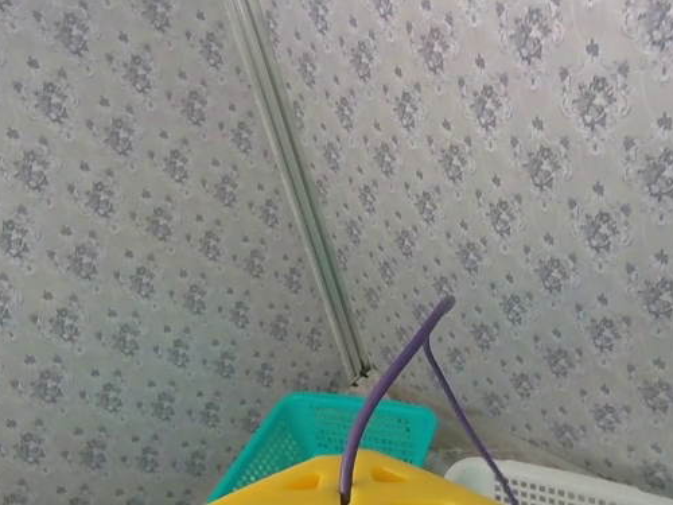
Let me check the distance from the surface at <257, 318> to the surface at <229, 252>. I need it in centimeters. Number only.
13.0
Depth to the surface at <257, 318>, please. I need it in centimeters. Number only.
89.1
How far do you reckon the surface at <209, 77> is from the surface at <267, 234>, in centimeters? Number only.
25.6
what is distance of the surface at <432, 158> to the camera
I need it in centimeters. Number only.
65.7
What's the depth to the surface at <146, 349>, in centimeters? Number only.
77.3
